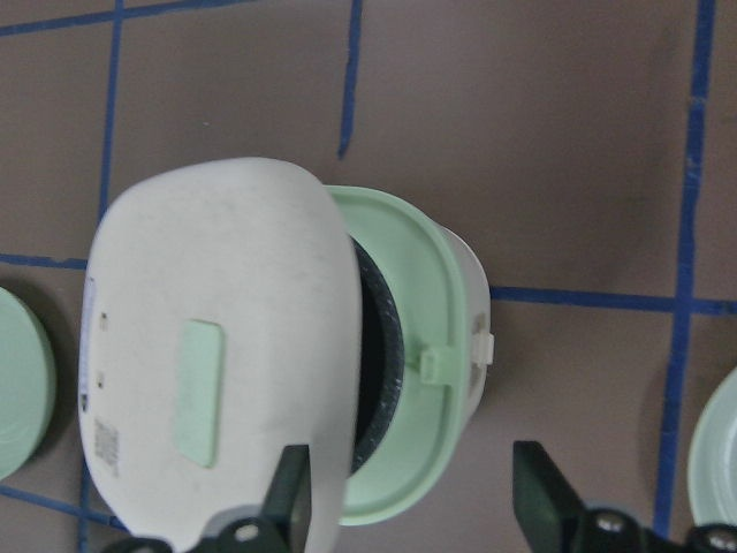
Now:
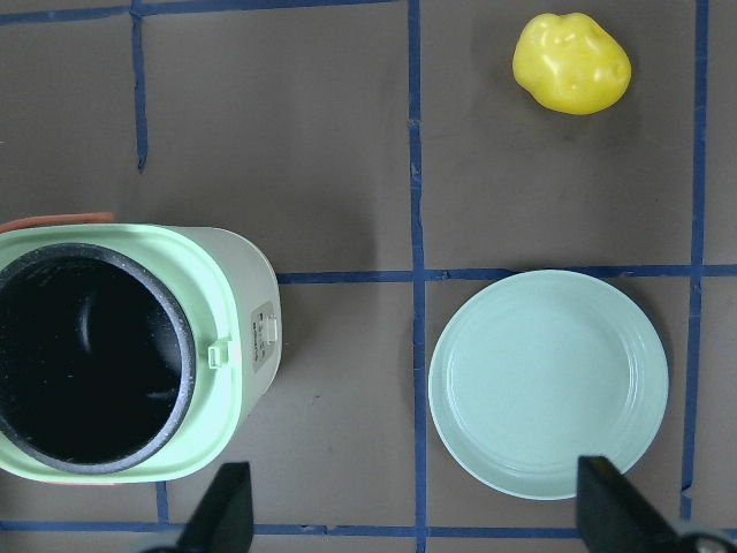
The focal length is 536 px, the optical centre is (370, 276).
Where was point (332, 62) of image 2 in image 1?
[586, 27]
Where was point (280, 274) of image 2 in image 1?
[490, 286]
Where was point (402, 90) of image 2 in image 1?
[681, 59]
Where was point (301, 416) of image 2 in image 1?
[496, 469]
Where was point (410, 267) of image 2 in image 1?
[671, 293]
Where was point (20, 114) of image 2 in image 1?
[230, 93]
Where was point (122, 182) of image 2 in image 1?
[321, 167]
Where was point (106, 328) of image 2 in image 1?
hidden
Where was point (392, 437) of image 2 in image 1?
hidden
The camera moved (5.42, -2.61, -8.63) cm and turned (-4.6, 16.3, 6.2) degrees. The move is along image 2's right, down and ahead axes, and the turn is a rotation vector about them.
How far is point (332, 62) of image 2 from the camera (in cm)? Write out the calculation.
Same point in image 1: (586, 27)
Lens distortion: small
Corrected for the turn = (586, 27) rotated by (4.6, -16.3, -6.2) degrees = (399, -23)
Disparity in y = -23 − 62 = -85 px
Pixels from centre = -23 − 276 = -299 px
Depth = (focal length × move down − pixels from centre × move ahead) ÷ disparity = (536 × (-2.61) − (-299) × (-8.63)) ÷ (-85) = (-1398.96 − 2580.37) ÷ (-85) = -3979.33 ÷ (-85) = 46.8 cm
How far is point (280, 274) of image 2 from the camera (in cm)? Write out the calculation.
Same point in image 1: (490, 286)
Lens distortion: small
Corrected for the turn = (490, 286) rotated by (4.6, -16.3, -6.2) degrees = (334, 238)
Disparity in x = 334 − 280 = 54 px
Pixels from centre = 334 − 370 = -36 px
Depth = (focal length × move right − pixels from centre × move ahead) ÷ disparity = (536 × 5.42 − (-36) × (-8.63)) ÷ 54 = (2905.12 − 310.68) ÷ 54 = 2594.44 ÷ 54 = 48.0 cm
